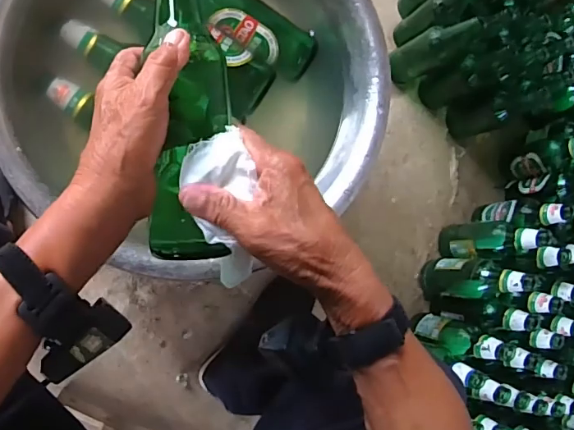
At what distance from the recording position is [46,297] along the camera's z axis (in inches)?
11.08

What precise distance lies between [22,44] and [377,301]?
448 millimetres

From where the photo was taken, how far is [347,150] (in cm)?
57.9

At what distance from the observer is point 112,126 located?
12.06 inches

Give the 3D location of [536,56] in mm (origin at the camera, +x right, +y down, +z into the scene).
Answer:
(483, -252, 822)

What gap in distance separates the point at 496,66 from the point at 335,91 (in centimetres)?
35.6

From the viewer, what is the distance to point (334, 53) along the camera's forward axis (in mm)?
625

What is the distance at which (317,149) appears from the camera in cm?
64.6

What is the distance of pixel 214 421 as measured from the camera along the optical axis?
2.767ft

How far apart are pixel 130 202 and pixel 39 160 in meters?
0.225

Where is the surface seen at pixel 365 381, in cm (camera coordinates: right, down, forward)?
(6.4, 12.1, 35.7)

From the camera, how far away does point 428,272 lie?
3.125ft

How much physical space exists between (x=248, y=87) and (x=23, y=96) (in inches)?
10.16

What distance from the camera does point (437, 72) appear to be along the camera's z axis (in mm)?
904

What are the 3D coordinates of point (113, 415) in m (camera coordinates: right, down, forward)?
(-0.260, 0.344, 0.764)

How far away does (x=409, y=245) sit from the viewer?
3.231 ft
